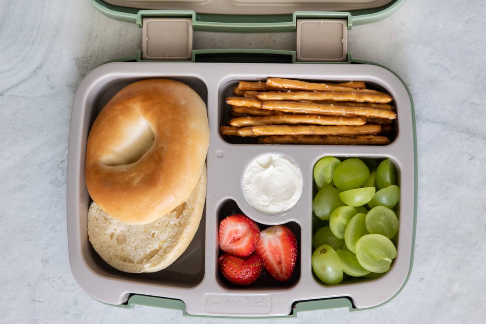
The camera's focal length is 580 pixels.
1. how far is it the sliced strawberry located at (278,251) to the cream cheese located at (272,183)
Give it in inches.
around 1.6 inches
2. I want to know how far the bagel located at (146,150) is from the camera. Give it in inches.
around 14.2 inches
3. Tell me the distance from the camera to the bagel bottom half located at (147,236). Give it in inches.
around 13.9 inches
